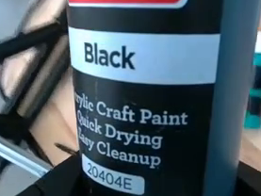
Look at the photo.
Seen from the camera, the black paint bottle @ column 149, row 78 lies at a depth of 6.0 cm.
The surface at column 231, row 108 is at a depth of 6.6 cm.
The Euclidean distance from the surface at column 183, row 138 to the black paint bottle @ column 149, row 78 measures 1.5 cm.
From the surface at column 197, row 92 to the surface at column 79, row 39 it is 2.7 cm.
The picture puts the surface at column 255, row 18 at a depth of 6.5 cm.
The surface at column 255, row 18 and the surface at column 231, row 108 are 1.9 cm apart.
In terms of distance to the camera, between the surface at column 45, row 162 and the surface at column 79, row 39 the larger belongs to the surface at column 45, row 162.
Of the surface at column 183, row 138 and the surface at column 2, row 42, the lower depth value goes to the surface at column 183, row 138.
